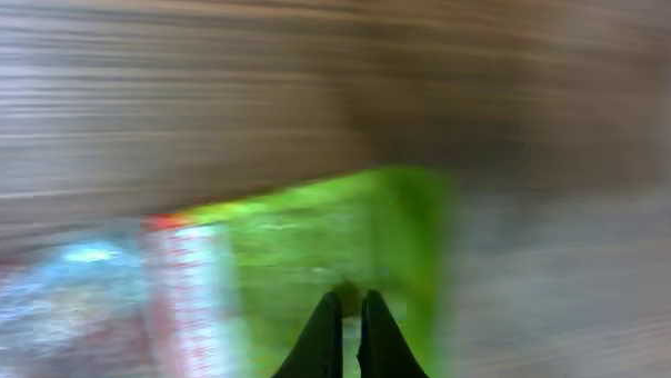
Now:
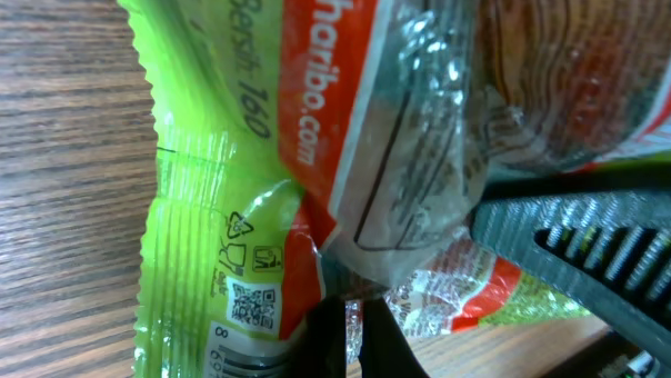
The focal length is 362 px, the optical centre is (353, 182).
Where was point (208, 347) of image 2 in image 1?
out of view
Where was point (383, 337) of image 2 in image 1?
on the gripper
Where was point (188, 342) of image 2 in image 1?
out of view
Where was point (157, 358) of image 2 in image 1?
out of view
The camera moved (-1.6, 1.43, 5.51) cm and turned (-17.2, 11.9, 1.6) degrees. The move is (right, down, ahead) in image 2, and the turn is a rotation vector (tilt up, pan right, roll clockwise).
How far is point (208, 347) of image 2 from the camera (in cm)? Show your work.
In image 1: out of view, so can't triangulate
Estimated depth ≈ 8.4 cm
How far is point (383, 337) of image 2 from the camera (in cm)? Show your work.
In image 1: it moves with the camera, so can't triangulate
Estimated depth ≈ 6.9 cm
